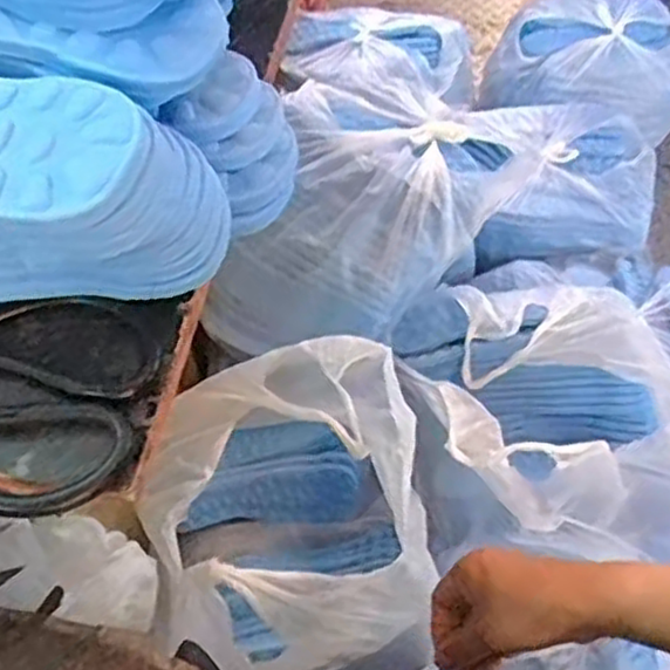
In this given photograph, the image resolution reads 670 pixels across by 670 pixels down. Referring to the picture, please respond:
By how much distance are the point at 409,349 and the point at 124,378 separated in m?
0.593

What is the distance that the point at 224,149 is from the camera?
1.230 feet

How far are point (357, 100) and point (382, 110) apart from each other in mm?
34

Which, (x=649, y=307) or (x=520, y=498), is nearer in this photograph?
(x=520, y=498)

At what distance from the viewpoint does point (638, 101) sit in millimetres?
1325

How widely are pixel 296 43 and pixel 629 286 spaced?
686mm

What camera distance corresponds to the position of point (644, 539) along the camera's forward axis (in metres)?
0.811

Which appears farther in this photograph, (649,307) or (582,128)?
(582,128)

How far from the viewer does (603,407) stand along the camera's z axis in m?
0.882

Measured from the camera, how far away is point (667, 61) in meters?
1.373

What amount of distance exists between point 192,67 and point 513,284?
868mm

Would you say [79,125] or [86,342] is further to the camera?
[86,342]

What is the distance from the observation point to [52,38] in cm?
31.6

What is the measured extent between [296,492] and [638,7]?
1.061 metres

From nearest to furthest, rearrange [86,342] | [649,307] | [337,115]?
[86,342] < [337,115] < [649,307]

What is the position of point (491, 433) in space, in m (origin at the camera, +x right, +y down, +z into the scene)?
(0.151, 0.096, 0.778)

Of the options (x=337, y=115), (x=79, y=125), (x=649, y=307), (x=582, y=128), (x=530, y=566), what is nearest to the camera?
(x=79, y=125)

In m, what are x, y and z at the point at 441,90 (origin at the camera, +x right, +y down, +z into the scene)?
(0.179, -0.412, 1.375)

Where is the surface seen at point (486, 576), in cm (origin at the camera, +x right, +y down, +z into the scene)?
(9.1, 14.5, 47.6)

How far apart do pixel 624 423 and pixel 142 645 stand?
61.0cm

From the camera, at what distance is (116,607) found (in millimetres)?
624

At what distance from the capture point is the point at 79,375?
344mm

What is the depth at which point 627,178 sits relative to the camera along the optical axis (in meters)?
1.204
